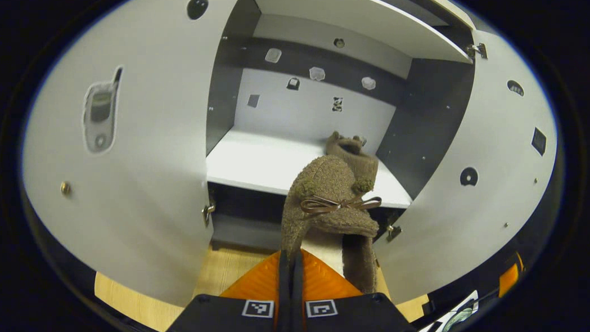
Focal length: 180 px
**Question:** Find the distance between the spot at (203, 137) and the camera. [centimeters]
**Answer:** around 27.4 centimeters

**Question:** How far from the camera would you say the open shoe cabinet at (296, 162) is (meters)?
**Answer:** around 0.438 meters

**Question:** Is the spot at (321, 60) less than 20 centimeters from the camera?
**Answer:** no

